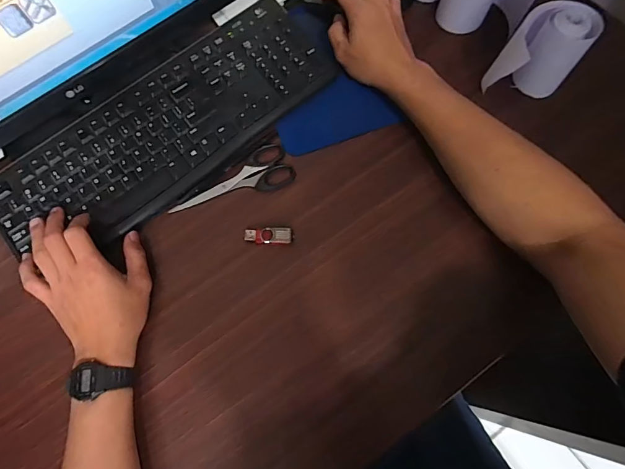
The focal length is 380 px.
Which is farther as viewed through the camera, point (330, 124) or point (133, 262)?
point (330, 124)

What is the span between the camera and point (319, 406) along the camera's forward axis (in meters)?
0.393

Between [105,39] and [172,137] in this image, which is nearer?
[105,39]

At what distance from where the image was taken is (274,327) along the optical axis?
0.409 metres

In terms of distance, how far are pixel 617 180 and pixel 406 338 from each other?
0.371 metres

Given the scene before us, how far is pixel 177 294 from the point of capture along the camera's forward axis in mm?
413

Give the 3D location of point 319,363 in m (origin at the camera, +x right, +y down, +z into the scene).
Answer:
(0.005, 0.135, 0.402)

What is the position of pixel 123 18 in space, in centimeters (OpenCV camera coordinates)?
(-19.6, -22.3, 37.7)

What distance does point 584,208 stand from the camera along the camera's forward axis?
1.201 feet

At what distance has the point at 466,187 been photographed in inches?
17.13

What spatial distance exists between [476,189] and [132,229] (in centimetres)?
38.0

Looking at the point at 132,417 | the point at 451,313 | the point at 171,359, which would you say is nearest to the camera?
the point at 132,417

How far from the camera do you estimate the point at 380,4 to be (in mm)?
461

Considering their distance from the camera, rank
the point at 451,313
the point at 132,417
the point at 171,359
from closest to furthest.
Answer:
the point at 132,417 → the point at 171,359 → the point at 451,313

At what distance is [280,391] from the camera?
0.393 m

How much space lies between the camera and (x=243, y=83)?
0.471 metres

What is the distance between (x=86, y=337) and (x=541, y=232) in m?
0.444

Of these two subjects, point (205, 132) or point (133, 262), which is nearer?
point (133, 262)

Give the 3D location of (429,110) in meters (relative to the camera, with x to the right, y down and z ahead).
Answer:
(0.126, -0.137, 0.441)

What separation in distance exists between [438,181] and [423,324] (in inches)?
6.38

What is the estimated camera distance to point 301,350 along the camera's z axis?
15.91 inches

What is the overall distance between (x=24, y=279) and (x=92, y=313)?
0.273 feet
